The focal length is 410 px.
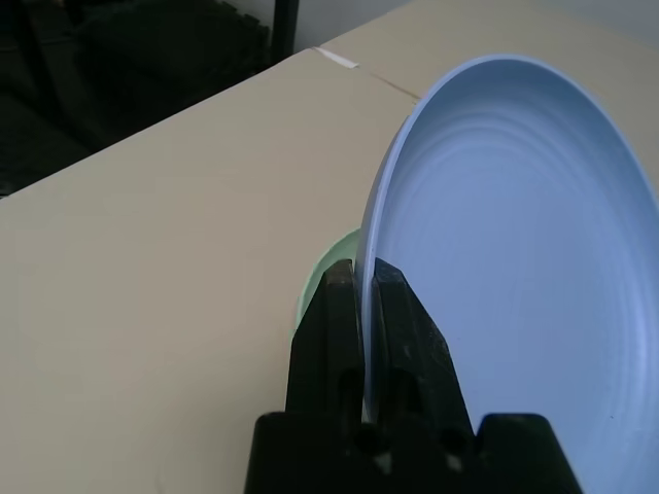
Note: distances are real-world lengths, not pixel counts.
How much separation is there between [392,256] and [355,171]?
0.22 metres

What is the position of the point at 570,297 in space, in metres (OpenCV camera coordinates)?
(0.110, 0.023, 0.183)

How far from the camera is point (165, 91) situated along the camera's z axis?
1.24m

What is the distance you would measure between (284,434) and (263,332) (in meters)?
0.18

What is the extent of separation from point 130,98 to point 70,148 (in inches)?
11.98

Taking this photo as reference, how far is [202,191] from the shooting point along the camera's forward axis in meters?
0.31

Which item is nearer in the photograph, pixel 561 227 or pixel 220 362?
pixel 561 227

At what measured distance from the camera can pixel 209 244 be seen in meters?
0.28

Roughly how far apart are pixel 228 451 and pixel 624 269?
213 mm

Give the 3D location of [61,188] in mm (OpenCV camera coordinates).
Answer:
(-193, -42, 288)

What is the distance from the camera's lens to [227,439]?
200mm

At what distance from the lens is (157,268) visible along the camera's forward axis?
0.844 feet

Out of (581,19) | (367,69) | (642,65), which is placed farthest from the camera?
(581,19)

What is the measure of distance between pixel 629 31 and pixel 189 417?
97.8 cm

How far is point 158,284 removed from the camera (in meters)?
0.25

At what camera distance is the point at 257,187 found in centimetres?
31.9

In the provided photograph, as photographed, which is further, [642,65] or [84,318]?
[642,65]

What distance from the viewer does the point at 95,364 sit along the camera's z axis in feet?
0.70

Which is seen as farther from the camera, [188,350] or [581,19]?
[581,19]

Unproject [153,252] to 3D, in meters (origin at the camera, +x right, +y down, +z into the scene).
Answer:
(-0.115, 0.003, 0.264)

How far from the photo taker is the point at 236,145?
349 mm

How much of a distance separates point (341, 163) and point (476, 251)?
21.1 centimetres

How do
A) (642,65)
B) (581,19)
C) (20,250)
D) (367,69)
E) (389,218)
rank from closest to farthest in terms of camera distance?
1. (389,218)
2. (20,250)
3. (367,69)
4. (642,65)
5. (581,19)
